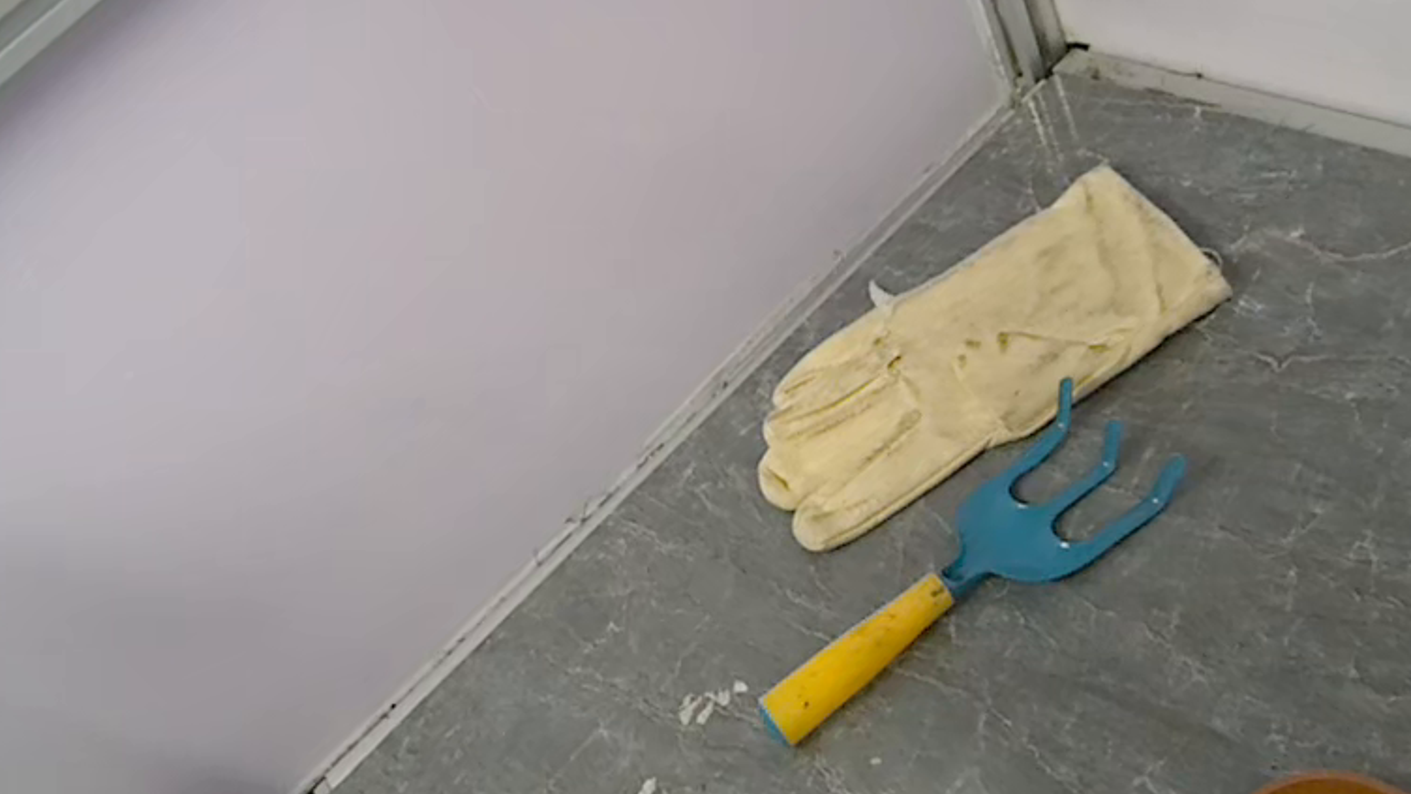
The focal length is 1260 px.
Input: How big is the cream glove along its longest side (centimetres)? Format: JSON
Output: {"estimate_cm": 24.4}
